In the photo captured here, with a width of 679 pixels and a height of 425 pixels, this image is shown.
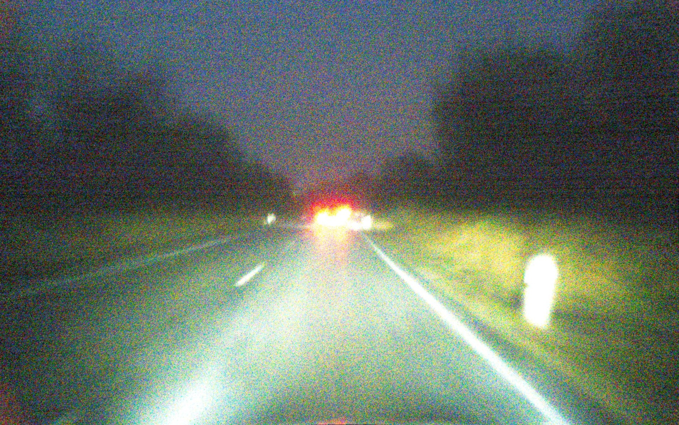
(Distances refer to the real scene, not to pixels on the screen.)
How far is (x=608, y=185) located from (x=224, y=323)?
11027mm

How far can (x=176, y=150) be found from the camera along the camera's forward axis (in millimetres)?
46013

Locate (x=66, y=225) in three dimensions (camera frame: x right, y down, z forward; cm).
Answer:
(-1122, 64, 2303)

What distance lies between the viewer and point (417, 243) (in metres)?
27.5

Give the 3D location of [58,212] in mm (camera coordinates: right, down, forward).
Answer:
(-11770, 140, 23487)

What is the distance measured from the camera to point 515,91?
70.3 feet

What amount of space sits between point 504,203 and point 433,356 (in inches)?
797

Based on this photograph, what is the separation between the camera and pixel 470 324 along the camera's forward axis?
24.9 ft

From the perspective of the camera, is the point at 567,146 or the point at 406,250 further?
the point at 406,250

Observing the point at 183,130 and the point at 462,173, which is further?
the point at 183,130

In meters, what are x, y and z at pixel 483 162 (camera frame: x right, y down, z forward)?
(6.51, -2.07, 26.83)

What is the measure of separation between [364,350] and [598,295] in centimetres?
663

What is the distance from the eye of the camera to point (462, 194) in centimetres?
3068

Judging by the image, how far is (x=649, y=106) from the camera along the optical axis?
12.3 meters

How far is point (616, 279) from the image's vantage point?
11.2m

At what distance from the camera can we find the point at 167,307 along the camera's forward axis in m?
8.85

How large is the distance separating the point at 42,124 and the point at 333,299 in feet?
81.4

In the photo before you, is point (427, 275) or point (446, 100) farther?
point (446, 100)

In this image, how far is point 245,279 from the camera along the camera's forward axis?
41.4 feet

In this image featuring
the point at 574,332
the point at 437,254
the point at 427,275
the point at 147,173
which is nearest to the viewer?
the point at 574,332

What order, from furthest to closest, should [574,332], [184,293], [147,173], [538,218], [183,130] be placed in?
[183,130]
[147,173]
[538,218]
[184,293]
[574,332]

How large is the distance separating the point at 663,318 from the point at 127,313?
8325 mm

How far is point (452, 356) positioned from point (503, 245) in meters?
13.3
